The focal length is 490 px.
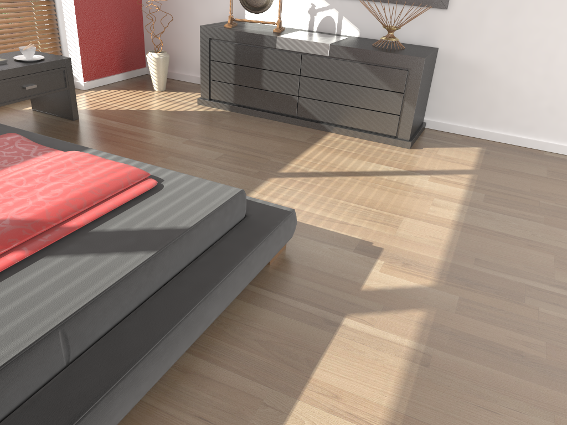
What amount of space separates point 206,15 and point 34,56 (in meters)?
1.59

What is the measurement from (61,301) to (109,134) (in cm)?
219

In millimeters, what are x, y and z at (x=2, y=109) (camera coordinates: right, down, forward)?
(-2033, -747, 3552)

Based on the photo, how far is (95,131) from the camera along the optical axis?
328 cm

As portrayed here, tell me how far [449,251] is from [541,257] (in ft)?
1.38

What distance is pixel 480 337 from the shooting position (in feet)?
5.63

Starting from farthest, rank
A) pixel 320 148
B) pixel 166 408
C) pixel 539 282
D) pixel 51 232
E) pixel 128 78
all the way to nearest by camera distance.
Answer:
pixel 128 78, pixel 320 148, pixel 539 282, pixel 51 232, pixel 166 408

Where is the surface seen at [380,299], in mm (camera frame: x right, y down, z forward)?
(370, 332, 1868)

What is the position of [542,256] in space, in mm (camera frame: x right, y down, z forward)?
(1176, 200, 2230)

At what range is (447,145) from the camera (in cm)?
350

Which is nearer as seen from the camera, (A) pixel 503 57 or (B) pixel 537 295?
(B) pixel 537 295

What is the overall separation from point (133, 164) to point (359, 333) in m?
1.15

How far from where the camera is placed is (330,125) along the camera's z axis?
11.7 feet

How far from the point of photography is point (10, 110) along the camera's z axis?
11.6 feet

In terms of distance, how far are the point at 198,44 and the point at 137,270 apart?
11.3 ft

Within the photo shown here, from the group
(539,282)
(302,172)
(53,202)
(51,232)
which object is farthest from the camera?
(302,172)

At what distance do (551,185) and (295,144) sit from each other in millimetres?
1612

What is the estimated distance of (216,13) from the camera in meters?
4.23

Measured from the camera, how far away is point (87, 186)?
1.75m

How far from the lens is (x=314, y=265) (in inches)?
80.3

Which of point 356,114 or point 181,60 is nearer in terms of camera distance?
point 356,114

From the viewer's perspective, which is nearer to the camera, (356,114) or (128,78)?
(356,114)

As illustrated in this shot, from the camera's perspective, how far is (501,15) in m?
3.33
